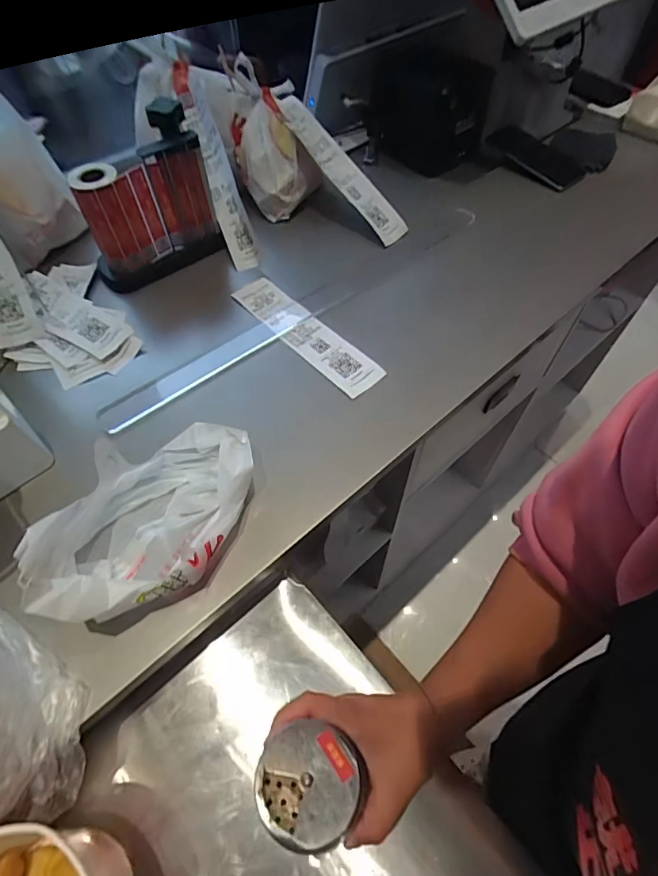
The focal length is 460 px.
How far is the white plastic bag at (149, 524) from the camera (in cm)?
40.1
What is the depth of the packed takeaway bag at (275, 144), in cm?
67.8
